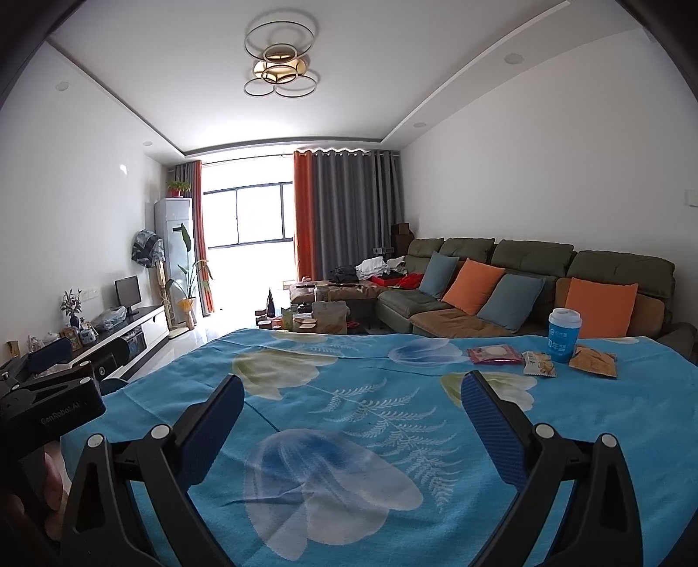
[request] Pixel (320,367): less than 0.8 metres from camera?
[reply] yes
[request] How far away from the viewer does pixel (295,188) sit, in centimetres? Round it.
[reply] 349 centimetres
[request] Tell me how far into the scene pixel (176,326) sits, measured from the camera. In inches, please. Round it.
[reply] 110 inches
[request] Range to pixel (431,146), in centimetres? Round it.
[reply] 284 centimetres
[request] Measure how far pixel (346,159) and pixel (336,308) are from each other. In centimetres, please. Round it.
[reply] 313 centimetres
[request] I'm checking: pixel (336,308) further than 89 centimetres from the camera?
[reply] yes
